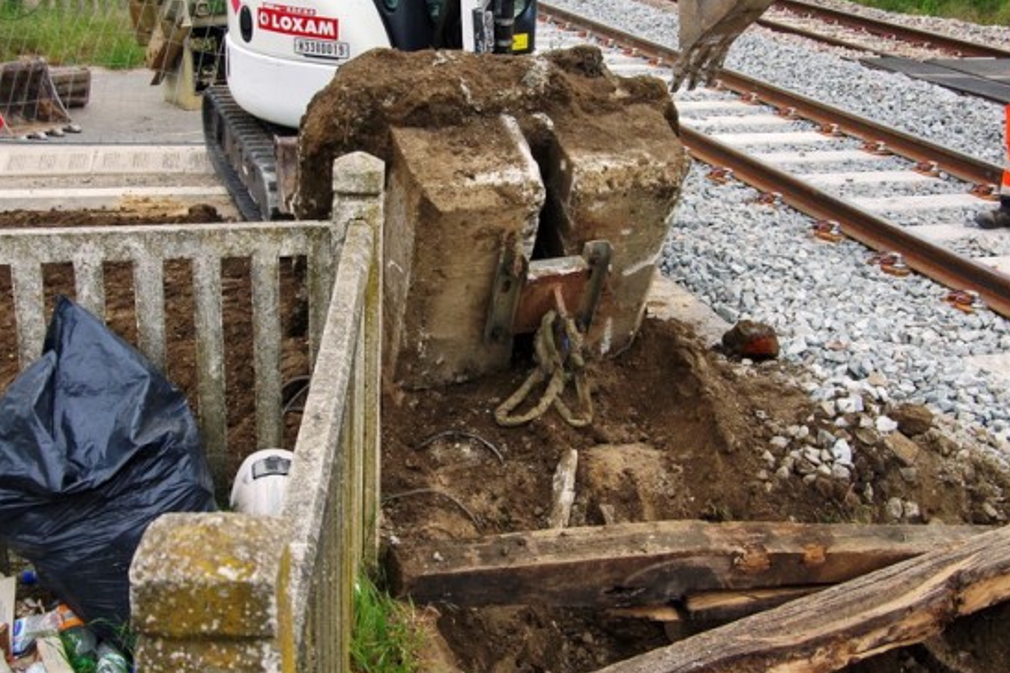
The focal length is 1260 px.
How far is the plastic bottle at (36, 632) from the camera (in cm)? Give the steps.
Opposite edges: (12, 634), (57, 634)
Actual size ≈ 13.6 cm
Apparent size = 57 − 12 = 45 px
Depth = focal length × actual size / apparent size = 1260 × 13.6 / 45 = 380.8 cm
